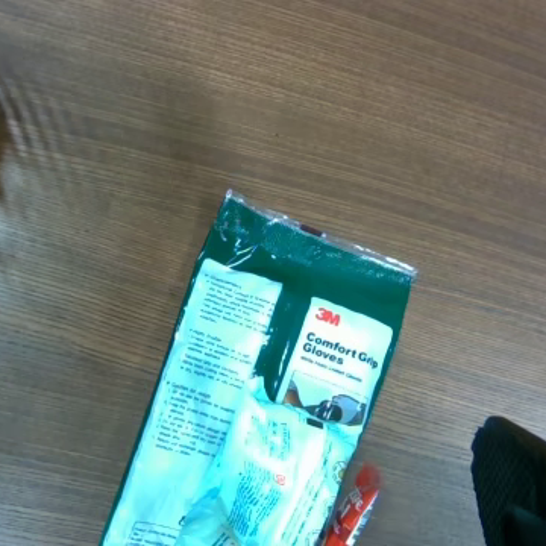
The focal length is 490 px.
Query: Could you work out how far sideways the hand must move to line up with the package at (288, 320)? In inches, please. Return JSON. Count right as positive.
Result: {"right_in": 1.7}
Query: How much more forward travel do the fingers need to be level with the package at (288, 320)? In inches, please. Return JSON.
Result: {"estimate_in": 7.3}
